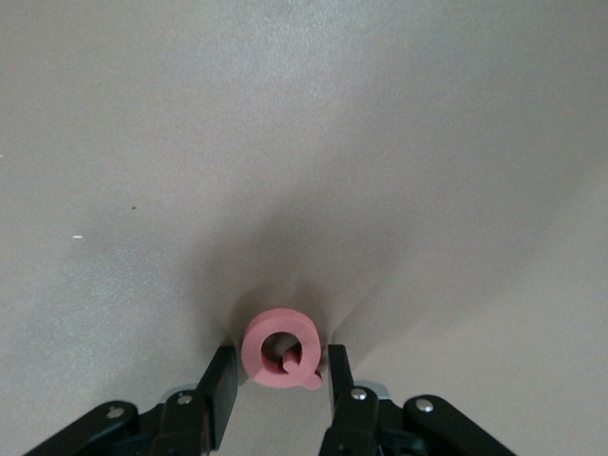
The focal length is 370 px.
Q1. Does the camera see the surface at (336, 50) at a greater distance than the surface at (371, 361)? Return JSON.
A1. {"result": false}

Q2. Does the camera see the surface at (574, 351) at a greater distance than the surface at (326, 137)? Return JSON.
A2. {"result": true}

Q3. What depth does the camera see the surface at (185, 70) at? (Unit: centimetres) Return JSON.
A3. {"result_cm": 13.3}

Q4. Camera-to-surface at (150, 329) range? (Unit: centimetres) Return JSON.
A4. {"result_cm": 15.1}

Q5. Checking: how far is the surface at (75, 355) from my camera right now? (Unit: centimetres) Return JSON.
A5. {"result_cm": 15.1}

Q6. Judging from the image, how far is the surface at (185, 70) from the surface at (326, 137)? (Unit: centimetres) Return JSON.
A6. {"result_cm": 5.7}

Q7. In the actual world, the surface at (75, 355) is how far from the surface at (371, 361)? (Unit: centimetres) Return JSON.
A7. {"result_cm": 12.6}

